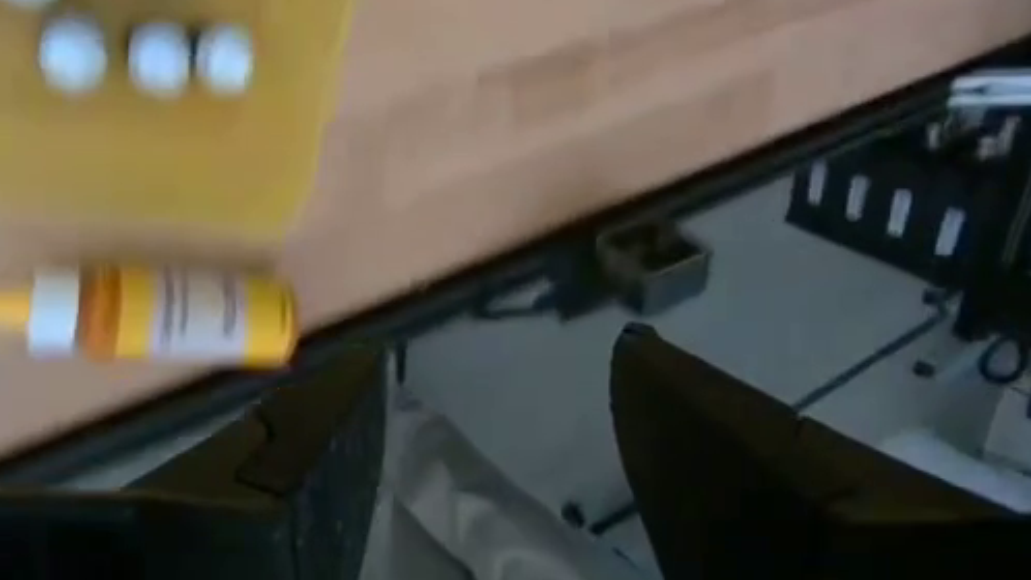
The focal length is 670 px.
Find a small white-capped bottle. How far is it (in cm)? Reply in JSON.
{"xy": [71, 46], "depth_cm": 19.8}
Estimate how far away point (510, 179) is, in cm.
33.1
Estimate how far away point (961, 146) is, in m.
0.59
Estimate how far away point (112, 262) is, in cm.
26.1
